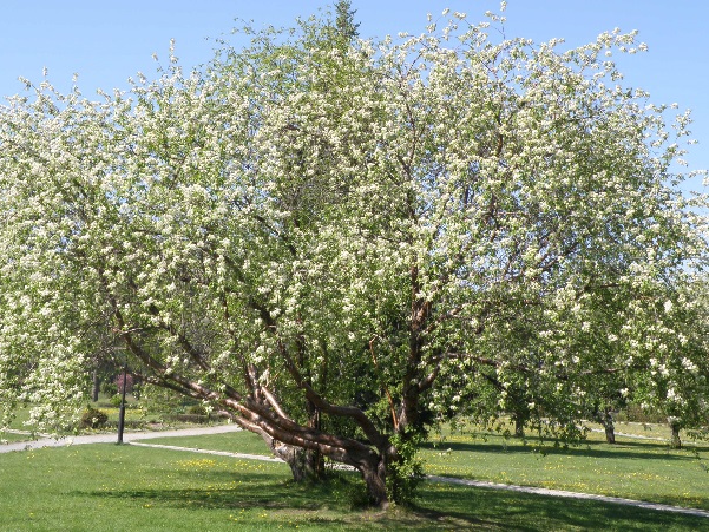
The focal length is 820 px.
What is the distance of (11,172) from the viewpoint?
1948cm

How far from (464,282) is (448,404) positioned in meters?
3.76

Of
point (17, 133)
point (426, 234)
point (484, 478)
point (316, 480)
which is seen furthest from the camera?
point (484, 478)

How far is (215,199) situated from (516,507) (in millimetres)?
13015

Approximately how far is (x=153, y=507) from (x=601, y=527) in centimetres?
1142

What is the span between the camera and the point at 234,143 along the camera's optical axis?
1945 centimetres

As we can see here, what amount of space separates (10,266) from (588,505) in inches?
706

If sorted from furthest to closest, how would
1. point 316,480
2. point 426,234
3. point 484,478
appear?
point 484,478 → point 316,480 → point 426,234

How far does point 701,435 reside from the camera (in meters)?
17.0

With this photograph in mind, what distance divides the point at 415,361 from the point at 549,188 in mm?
5486

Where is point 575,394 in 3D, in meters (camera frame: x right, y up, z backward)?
(4.67, -2.72, -17.44)

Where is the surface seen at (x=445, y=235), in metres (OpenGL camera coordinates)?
(1.81, 0.61, -16.44)

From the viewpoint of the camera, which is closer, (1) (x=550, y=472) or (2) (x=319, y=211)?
(2) (x=319, y=211)

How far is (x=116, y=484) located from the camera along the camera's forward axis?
26016mm

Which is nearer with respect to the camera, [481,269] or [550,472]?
[481,269]

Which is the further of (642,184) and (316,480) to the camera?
(316,480)

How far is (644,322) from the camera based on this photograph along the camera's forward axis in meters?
15.9

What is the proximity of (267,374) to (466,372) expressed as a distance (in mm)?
4447

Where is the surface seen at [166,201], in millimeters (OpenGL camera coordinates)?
(-4084, 1413, -17937)

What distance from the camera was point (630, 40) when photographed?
18.5 metres

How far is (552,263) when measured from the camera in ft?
57.7

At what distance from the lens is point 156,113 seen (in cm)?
2012

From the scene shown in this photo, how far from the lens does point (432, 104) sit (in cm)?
1977
